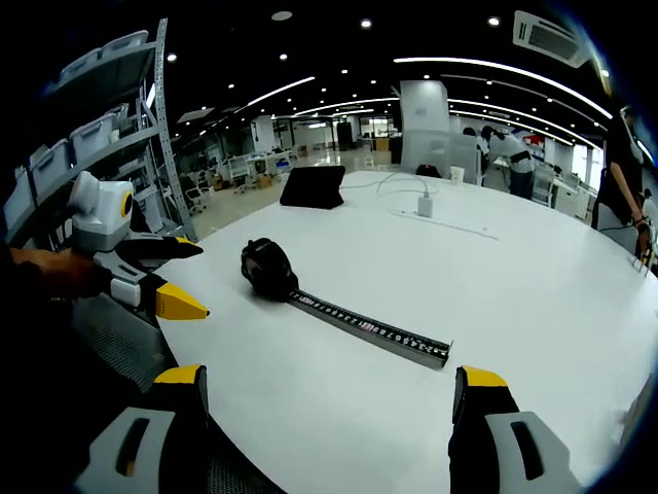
Report the depth value at the spot at <145, 260>. Answer in centimeters.

19.5 cm

What depth would a depth sensor at the camera report for the spot at <405, 444> in centimeters?

13.4 cm

Estimate the camera's range to the spot at <434, 375>. Answer in centimeters.

19.0 cm

the depth at the spot at <422, 252> in centimeters?

38.7 cm

how much behind the spot at <300, 334> is the spot at <313, 147>
Answer in centimeters.

461.4 cm

